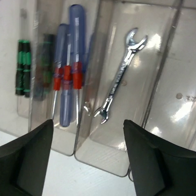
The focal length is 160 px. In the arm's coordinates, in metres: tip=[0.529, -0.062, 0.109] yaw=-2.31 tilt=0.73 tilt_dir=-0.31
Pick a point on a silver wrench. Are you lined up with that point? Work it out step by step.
Silver wrench: at (121, 75)
Going straight down, the gripper lands at: (114, 100)
Offset right in the picture ≈ 0.010 m
Offset up in the picture ≈ 0.039 m
Picture right, in the arm's axes = (cos(yaw), sin(yaw)) = (cos(-2.31), sin(-2.31)) = (-0.674, -0.739)
Picture up, in the arm's axes = (-sin(yaw), cos(yaw)) = (0.739, -0.674)
Move = offset right * picture right + offset up * picture up = 0.010 * (-0.674, -0.739) + 0.039 * (0.739, -0.674) = (0.022, -0.034) m
New position = tip + move = (0.529, -0.062) + (0.022, -0.034) = (0.551, -0.096) m
Distance to move = sqrt(0.022^2 + (-0.034)^2) = 0.040 m
Lined up (within 0.02 m)? 0.040 >= 0.02, so no
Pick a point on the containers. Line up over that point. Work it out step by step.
Containers: at (186, 82)
Going straight down, the gripper lands at: (114, 100)
Offset right in the picture ≈ 0.099 m
Offset up in the picture ≈ 0.031 m
Picture right, in the arm's axes = (cos(yaw), sin(yaw)) = (cos(-2.31), sin(-2.31)) = (-0.674, -0.739)
Picture up, in the arm's axes = (-sin(yaw), cos(yaw)) = (0.739, -0.674)
Move = offset right * picture right + offset up * picture up = 0.099 * (-0.674, -0.739) + 0.031 * (0.739, -0.674) = (-0.044, -0.094) m
New position = tip + move = (0.529, -0.062) + (-0.044, -0.094) = (0.485, -0.156) m
Distance to move = sqrt((-0.044)^2 + (-0.094)^2) = 0.104 m
Lined up before the move (within 0.02 m)? 0.104 >= 0.02, so no
